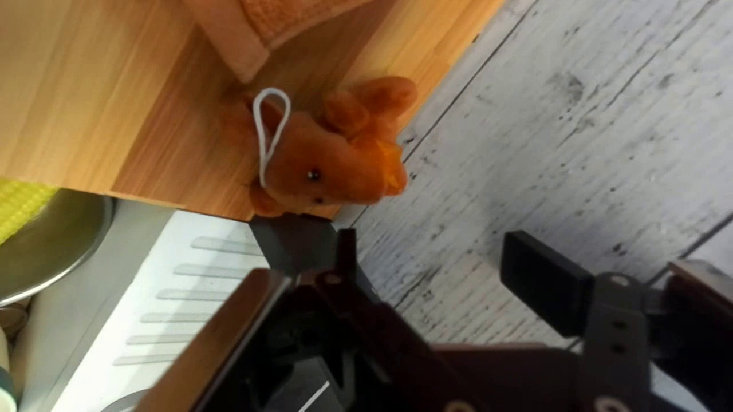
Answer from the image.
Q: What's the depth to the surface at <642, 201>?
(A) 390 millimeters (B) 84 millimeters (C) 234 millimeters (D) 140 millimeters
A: D
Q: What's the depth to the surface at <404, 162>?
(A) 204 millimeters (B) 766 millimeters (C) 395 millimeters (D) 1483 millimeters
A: A
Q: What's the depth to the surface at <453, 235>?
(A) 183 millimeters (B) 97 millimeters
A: A
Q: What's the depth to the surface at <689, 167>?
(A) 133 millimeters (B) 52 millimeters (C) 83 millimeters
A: A
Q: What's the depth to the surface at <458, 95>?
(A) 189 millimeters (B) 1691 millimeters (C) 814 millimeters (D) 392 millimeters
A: A
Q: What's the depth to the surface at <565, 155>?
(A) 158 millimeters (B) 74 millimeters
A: A
